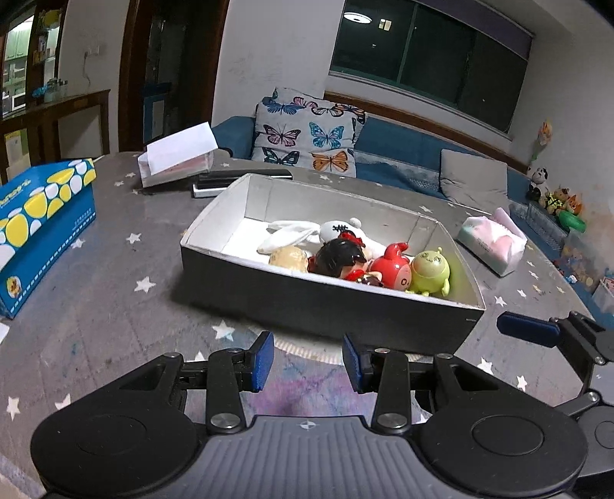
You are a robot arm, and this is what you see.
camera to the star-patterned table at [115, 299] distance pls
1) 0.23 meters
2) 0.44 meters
1)

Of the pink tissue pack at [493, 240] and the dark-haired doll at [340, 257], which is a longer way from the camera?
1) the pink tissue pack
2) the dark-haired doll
1)

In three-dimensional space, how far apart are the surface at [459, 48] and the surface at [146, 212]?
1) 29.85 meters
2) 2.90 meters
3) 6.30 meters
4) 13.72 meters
2)

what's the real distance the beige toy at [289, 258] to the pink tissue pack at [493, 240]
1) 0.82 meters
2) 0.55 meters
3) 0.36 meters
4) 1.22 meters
3)

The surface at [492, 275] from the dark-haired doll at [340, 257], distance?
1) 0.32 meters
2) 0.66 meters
1)

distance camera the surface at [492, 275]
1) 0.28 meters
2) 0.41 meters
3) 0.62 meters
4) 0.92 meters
2)

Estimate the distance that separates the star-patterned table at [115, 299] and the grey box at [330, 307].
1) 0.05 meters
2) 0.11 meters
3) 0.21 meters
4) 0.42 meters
3)

